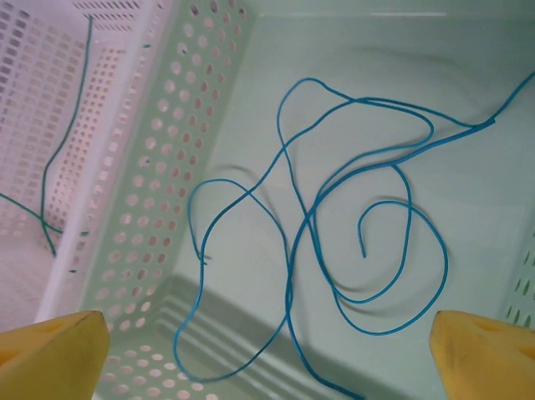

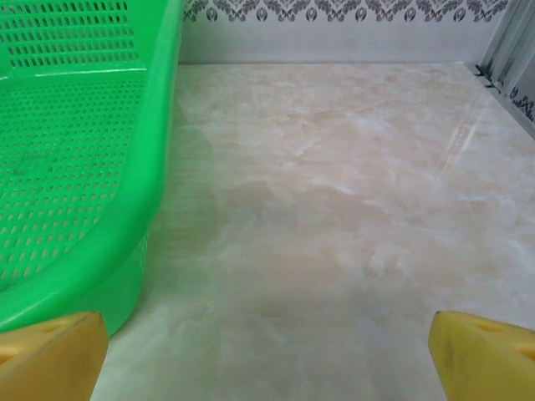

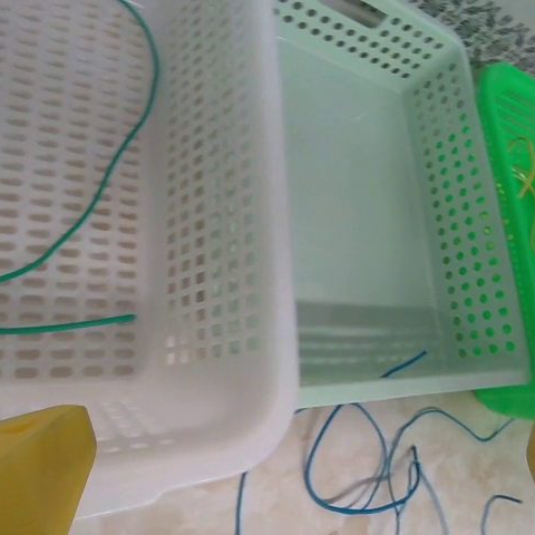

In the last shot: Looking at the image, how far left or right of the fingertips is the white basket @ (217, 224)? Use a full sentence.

The off-center distance of the white basket @ (217, 224) from the gripper centerline is 5.2 centimeters to the left.

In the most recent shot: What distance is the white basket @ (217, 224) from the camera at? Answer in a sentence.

The distance from the camera to the white basket @ (217, 224) comes out to 24.0 centimeters.

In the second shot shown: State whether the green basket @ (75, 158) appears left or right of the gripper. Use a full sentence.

Relative to the gripper, the green basket @ (75, 158) is on the left.

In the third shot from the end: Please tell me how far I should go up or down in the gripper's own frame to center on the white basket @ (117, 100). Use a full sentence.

The tool-frame vertical offset from the gripper line to the white basket @ (117, 100) comes out to 4.2 centimeters up.

